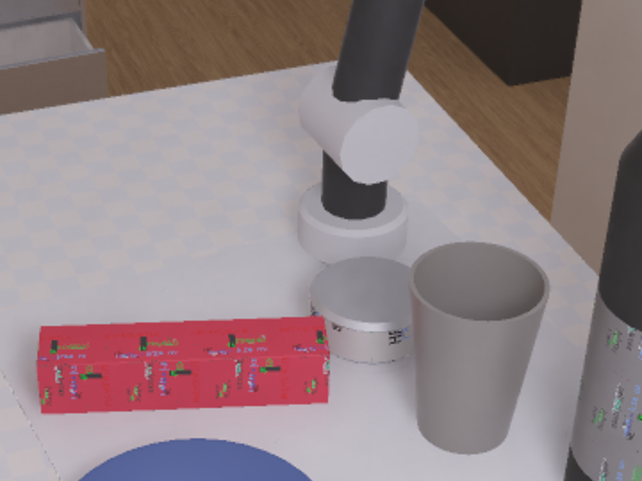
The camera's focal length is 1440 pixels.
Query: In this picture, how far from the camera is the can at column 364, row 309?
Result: 96.7 centimeters
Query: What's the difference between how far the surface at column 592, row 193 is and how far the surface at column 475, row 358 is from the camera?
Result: 63.0 centimeters
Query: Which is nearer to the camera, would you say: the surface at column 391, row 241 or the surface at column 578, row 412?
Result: the surface at column 578, row 412
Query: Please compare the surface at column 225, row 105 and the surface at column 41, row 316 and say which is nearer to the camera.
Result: the surface at column 41, row 316
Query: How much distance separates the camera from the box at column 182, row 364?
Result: 90.8 centimeters
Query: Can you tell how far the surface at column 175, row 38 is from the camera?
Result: 279.6 centimeters
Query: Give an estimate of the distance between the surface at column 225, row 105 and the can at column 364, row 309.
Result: 36.1 centimeters
